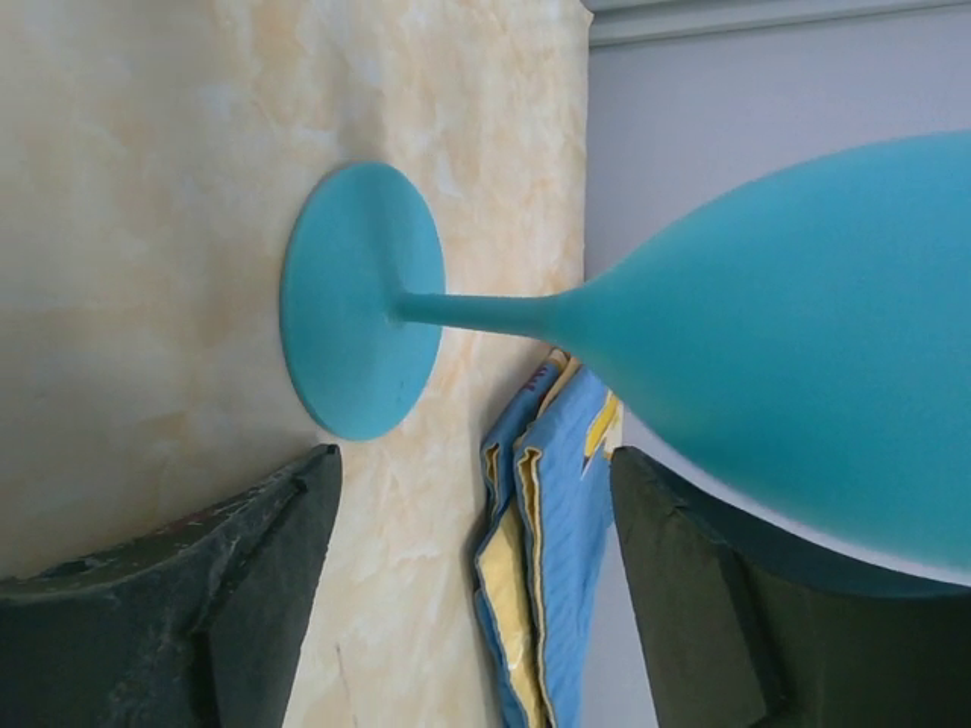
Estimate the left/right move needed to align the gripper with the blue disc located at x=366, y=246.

27 mm left

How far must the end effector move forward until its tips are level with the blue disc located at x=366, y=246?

44 mm

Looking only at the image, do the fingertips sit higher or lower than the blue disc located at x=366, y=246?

lower

